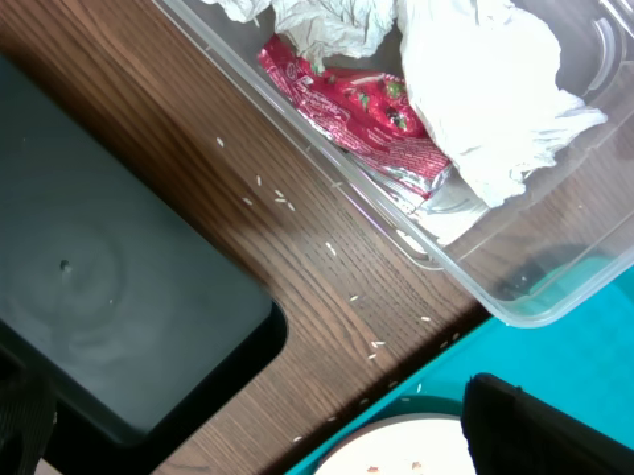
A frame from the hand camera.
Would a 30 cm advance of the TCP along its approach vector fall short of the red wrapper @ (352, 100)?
No.
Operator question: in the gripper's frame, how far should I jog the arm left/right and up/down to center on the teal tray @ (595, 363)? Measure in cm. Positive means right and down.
(+23.0, +13.3)
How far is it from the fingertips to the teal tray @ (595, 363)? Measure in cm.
30.7
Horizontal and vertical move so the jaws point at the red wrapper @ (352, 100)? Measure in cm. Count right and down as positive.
(+5.1, -3.7)
